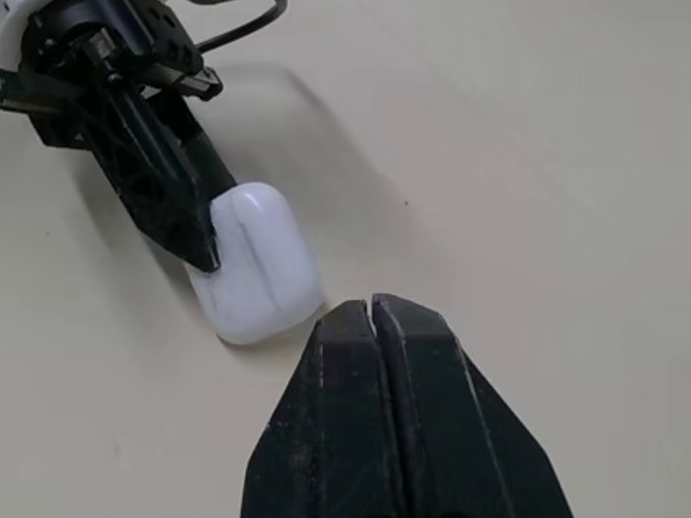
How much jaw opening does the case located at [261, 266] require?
4.2 cm
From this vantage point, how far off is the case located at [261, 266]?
22.0 cm
